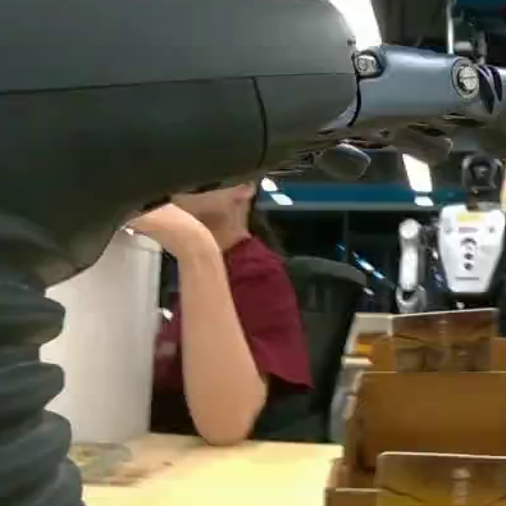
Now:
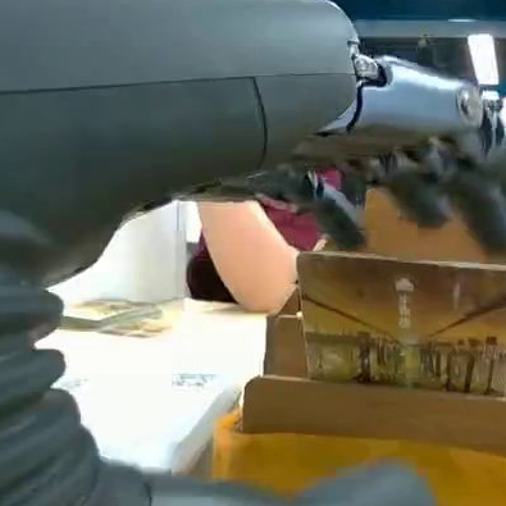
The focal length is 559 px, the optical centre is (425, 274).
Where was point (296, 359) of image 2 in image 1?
out of view
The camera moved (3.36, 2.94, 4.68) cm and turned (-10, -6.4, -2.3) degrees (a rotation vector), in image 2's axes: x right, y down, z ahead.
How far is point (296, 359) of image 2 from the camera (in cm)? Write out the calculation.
In image 1: out of view, so can't triangulate
Depth by eye ≈ 17.2 cm
